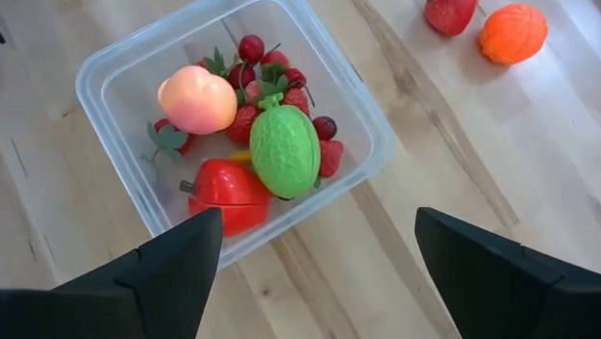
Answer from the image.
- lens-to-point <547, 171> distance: 28.5 cm
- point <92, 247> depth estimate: 25.6 cm
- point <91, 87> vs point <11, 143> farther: point <11, 143>
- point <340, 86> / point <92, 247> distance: 25.3 cm
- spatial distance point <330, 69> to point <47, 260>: 29.0 cm
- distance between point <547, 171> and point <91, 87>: 38.0 cm
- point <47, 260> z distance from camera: 25.2 cm
